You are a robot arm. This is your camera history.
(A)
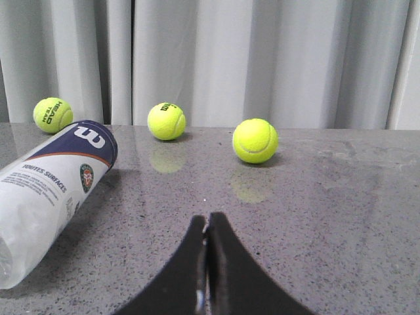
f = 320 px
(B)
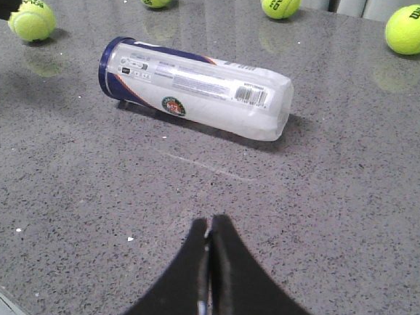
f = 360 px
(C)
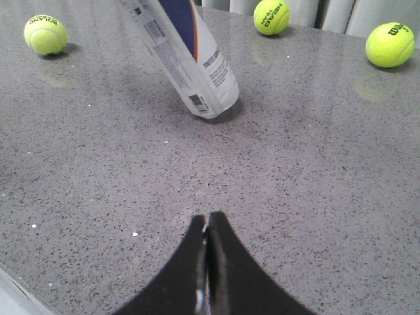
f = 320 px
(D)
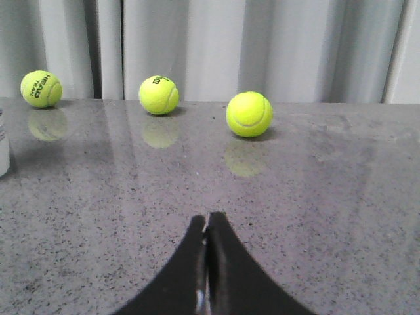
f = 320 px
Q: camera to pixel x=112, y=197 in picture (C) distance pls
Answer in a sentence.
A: Judging by eye, pixel x=112, y=197 in picture (C) is 34.3 centimetres from the camera.
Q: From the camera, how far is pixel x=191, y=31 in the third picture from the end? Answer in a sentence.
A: From the lens, pixel x=191, y=31 in the third picture from the end is about 59.3 centimetres away.
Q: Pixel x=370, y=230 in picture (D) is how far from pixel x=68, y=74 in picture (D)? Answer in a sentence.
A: Taking depth into account, pixel x=68, y=74 in picture (D) and pixel x=370, y=230 in picture (D) are 58.0 centimetres apart.
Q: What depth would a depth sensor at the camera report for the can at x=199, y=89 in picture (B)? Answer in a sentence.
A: The image puts the can at x=199, y=89 in picture (B) at a depth of 37.0 centimetres.
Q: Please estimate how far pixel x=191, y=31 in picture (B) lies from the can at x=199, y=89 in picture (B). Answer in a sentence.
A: distance from pixel x=191, y=31 in picture (B) to the can at x=199, y=89 in picture (B) is roughly 26.5 centimetres
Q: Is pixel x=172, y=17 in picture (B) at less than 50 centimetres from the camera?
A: no
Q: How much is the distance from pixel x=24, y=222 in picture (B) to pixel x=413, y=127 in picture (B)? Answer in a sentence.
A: The distance separating pixel x=24, y=222 in picture (B) and pixel x=413, y=127 in picture (B) is roughly 41.3 centimetres.
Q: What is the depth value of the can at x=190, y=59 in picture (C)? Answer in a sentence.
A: Looking through the camera, the can at x=190, y=59 in picture (C) is about 36.0 centimetres away.
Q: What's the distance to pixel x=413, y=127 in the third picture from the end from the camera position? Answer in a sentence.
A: The distance from the camera to pixel x=413, y=127 in the third picture from the end is 40.4 centimetres.
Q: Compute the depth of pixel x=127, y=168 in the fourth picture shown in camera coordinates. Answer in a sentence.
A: The camera is separated from pixel x=127, y=168 in the fourth picture shown by 37.5 centimetres.
